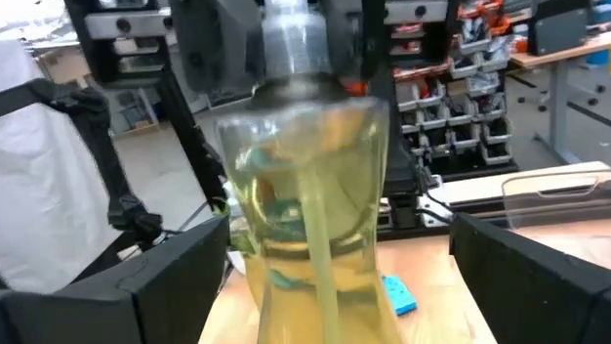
the point at (477, 207) depth estimate ... 57.9 centimetres.
the point at (311, 240) depth estimate ... 8.8 centimetres.
the point at (61, 127) depth estimate ... 212.9 centimetres.
the point at (81, 230) depth estimate ... 216.9 centimetres.
the point at (459, 234) depth estimate ... 10.0 centimetres.
the point at (371, 210) depth estimate ... 9.7 centimetres.
the point at (61, 127) to the point at (371, 210) dist ... 265.9 centimetres.
the point at (90, 159) observed depth ... 232.7 centimetres.
